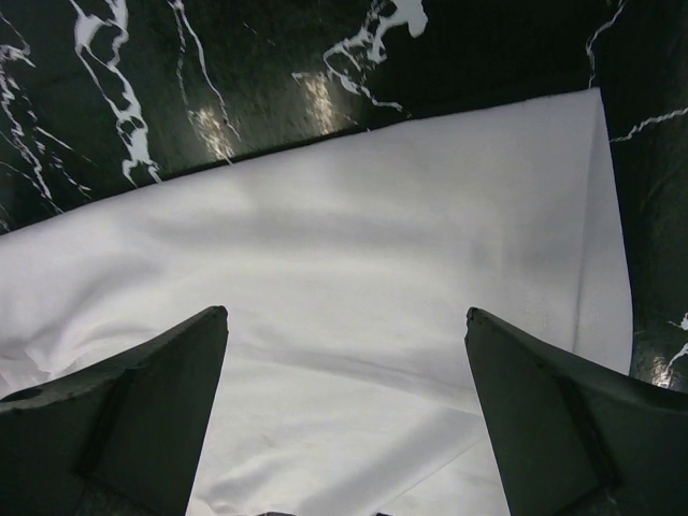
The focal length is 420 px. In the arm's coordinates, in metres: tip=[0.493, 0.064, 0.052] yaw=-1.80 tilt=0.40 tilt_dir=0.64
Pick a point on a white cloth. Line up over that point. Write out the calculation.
White cloth: at (347, 252)
Going straight down, the gripper lands at: (372, 255)
Gap right in the picture ~ -0.011 m
Gap up in the picture ~ -0.001 m
Picture right, in the arm's axes = (cos(yaw), sin(yaw)) = (cos(-1.80), sin(-1.80)) = (-0.227, -0.974)
Picture up, in the arm's axes = (-sin(yaw), cos(yaw)) = (0.974, -0.227)
Move = gap right * picture right + gap up * picture up = -0.011 * (-0.227, -0.974) + (-0.001) * (0.974, -0.227) = (0.002, 0.011) m
Target = tip + move = (0.493, 0.064) + (0.002, 0.011) = (0.495, 0.075) m
Distance to move = sqrt(0.002**2 + 0.011**2) = 0.011 m
Already lined up (within 0.02 m)? 0.011 < 0.02, so yes
